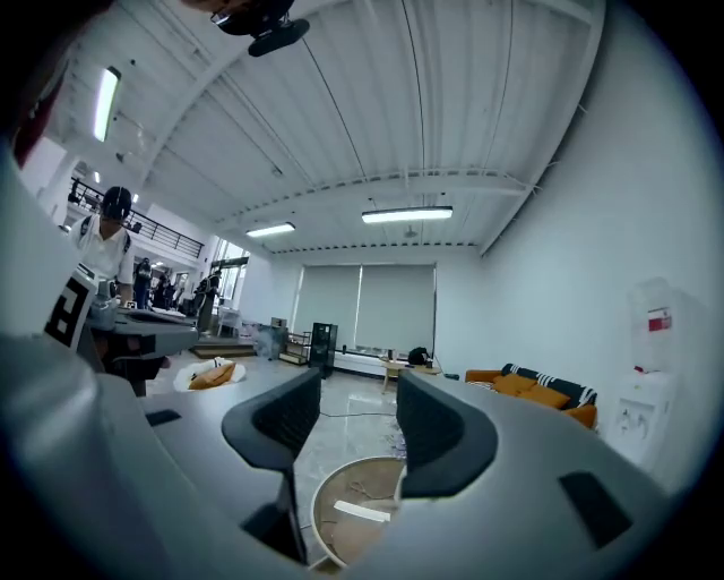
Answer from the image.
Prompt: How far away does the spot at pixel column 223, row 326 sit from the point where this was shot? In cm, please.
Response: About 377.6 centimeters

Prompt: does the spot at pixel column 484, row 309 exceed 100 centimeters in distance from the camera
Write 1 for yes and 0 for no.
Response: 1

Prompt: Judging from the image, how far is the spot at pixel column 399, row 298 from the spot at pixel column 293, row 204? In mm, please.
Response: About 2747 millimeters

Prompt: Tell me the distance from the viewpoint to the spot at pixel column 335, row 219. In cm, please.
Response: About 293.9 centimeters

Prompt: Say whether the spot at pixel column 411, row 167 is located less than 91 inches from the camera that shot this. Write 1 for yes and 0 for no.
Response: 1

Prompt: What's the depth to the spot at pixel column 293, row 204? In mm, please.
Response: About 2367 millimeters

